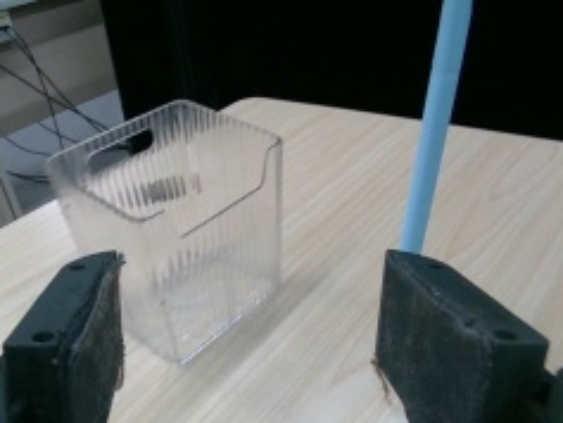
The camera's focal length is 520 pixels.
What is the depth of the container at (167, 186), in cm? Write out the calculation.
True size ≈ 14.2 cm
Edge pixels: (141, 118), (241, 317)
Size in pixels = √((241 - 141)² + (317 - 118)²) = 223 px
Depth = focal length · true size / size in pixels = 520 · 14.2 / 223 = 33.1 cm
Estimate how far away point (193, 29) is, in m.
1.275
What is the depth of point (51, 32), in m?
1.536
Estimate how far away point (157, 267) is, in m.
0.257
